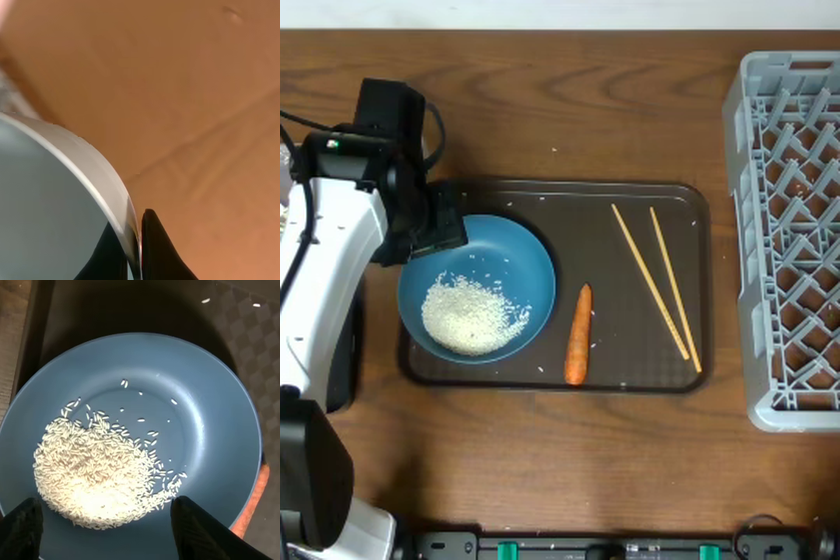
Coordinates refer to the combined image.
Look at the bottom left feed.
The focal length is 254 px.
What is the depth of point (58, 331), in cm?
19.9
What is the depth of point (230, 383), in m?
0.180
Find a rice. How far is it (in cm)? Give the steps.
Pixel: (99, 459)
Endpoints: (76, 524), (127, 430)
Apparent size = √((127 - 76)² + (524 - 430)²) = 107 px
Physical size ≈ 10.1 cm
Distance = focal length · physical size / apparent size = 254 · 10.1 / 107 = 24.0 cm
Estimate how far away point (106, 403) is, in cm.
21.5
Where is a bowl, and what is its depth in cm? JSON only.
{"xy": [208, 420], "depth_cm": 21.8}
